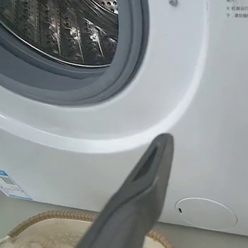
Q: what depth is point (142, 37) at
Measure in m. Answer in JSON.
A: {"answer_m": 0.329}
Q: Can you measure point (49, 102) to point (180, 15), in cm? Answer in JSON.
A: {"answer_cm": 26.5}
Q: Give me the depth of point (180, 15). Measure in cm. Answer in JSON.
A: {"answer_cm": 28.9}
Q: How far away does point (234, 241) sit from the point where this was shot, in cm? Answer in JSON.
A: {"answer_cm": 53.0}
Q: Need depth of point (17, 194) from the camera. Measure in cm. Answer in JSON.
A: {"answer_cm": 75.8}
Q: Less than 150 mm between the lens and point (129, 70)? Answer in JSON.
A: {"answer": false}
